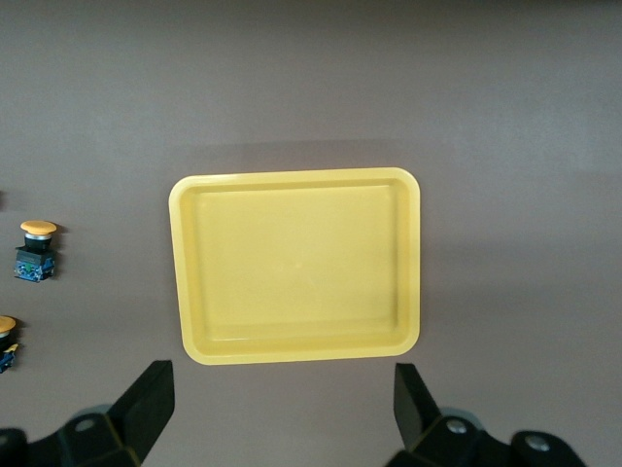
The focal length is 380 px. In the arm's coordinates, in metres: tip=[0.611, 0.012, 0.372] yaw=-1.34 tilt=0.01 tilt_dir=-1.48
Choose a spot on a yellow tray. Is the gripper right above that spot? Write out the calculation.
Yellow tray: pixel (296, 263)
Going straight down, the gripper lands at: (300, 246)
Error right in the image ~ -0.006 m
Error up in the image ~ -0.024 m
Image right, in the arm's axes = (cos(yaw), sin(yaw)) = (cos(-1.34), sin(-1.34)) = (0.229, -0.973)
Image up, in the arm's axes = (-sin(yaw), cos(yaw)) = (0.973, 0.229)
Move = error right * image right + error up * image up = -0.006 * (0.229, -0.973) + (-0.024) * (0.973, 0.229) = (-0.025, 0.000) m
Target = tip + move = (0.611, 0.012) + (-0.025, 0.000) = (0.586, 0.012) m
Distance to move = sqrt((-0.025)**2 + 0.000**2) = 0.025 m
Lined up (within 0.02 m)? 0.025 >= 0.02, so no
